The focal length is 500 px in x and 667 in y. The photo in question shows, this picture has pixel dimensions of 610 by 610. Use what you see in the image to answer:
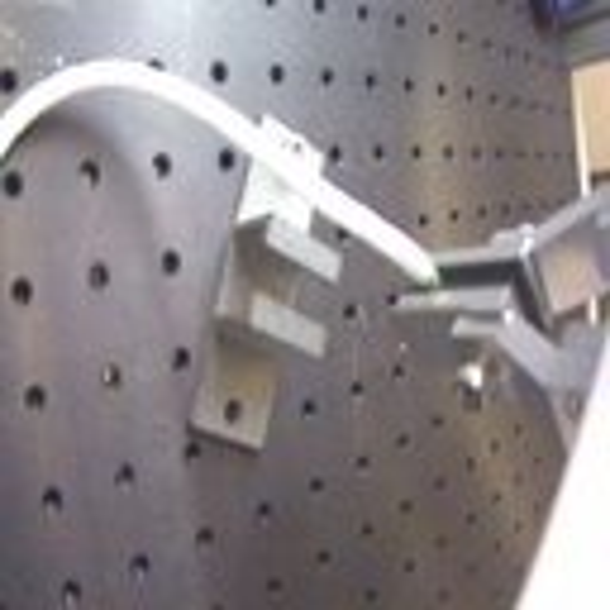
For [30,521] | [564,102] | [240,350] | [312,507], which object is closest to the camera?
[30,521]

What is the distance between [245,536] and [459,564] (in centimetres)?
14.0

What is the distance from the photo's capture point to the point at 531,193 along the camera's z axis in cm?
29.5

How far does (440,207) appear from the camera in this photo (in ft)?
0.792

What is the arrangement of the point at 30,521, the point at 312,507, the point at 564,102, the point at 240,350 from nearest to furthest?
the point at 30,521
the point at 240,350
the point at 312,507
the point at 564,102

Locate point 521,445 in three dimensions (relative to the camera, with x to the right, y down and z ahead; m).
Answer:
(0.134, 0.065, 0.293)

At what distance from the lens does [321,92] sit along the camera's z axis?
0.198 m

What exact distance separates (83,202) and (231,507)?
9.6 centimetres

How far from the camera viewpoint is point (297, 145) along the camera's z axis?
186 millimetres

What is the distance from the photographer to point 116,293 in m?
0.153

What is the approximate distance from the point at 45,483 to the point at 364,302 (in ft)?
0.448

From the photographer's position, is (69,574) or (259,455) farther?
(259,455)

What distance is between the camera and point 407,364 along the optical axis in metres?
0.229

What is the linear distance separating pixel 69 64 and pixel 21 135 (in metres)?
0.023

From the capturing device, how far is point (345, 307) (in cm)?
21.4

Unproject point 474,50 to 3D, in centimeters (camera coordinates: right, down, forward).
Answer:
(9.3, -11.1, 26.0)

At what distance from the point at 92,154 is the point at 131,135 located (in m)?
0.014

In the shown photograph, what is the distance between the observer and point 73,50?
14.1 centimetres

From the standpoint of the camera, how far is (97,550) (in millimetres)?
148

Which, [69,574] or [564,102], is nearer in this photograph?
[69,574]

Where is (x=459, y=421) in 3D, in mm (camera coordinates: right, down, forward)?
(79, 45, 254)

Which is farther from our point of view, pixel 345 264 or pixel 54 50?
pixel 345 264

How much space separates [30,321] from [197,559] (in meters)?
0.086
